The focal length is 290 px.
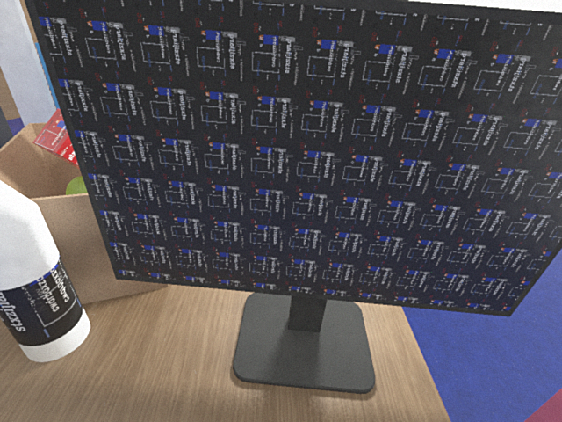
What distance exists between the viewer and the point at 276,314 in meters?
0.532

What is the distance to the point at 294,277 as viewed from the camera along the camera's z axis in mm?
426

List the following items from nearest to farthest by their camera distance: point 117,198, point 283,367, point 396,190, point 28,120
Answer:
point 396,190
point 117,198
point 283,367
point 28,120

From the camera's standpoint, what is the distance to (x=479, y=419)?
1.121 m

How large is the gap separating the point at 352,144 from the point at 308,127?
51 mm

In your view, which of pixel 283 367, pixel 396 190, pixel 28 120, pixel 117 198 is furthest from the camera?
pixel 28 120

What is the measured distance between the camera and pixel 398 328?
53.7 centimetres

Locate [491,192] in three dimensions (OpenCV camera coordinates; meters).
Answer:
(0.240, -0.021, 0.335)

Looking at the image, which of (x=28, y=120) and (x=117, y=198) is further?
(x=28, y=120)

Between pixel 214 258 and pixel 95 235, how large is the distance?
0.704 ft

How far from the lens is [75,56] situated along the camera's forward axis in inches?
11.26

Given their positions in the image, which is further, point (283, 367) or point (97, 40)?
point (283, 367)

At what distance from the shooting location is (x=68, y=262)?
1.584ft

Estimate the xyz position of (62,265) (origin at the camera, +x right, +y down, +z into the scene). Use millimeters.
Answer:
(-315, 78, 424)

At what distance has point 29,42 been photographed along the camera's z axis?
1.929 metres

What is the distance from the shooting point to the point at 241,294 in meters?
0.579

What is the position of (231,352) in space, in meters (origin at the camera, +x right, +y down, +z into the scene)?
(-0.080, 0.229, 0.476)

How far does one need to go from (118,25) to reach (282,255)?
30.7 centimetres

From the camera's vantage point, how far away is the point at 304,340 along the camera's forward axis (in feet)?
1.614

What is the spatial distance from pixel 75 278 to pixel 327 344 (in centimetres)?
44.3

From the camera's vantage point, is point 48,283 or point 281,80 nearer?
point 281,80

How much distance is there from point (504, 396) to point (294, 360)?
1.270 metres

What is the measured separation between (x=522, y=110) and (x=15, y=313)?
634mm
